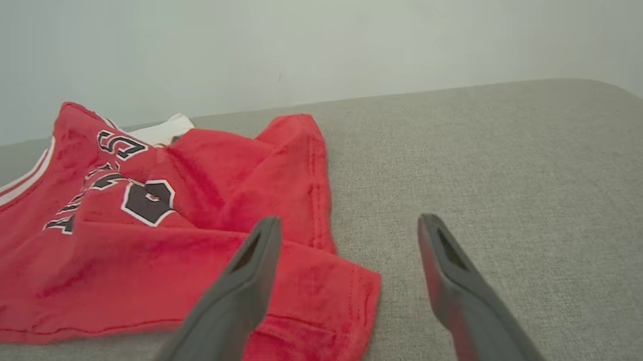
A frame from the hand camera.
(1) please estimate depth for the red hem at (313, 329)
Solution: 17.0 cm
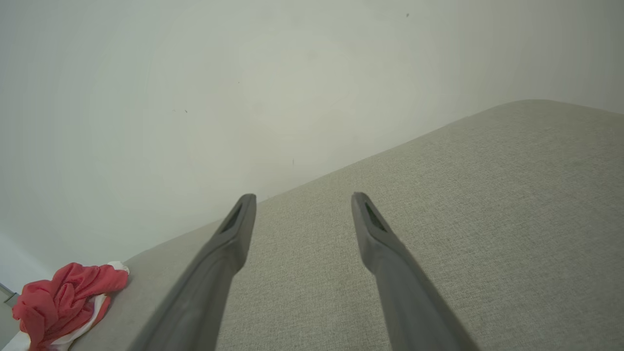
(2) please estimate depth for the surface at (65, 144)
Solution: 67.6 cm
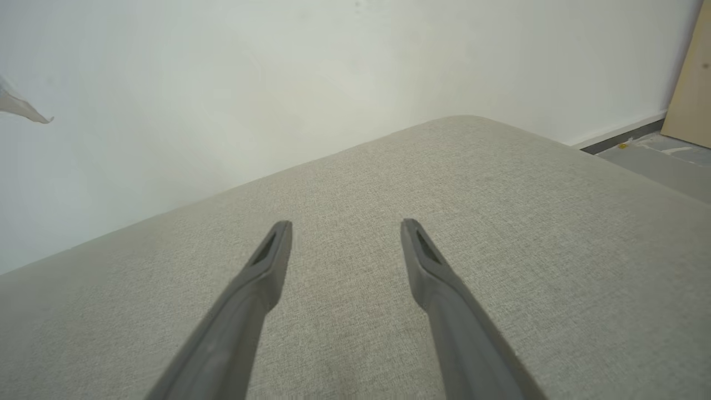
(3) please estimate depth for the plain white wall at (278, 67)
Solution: 52.0 cm
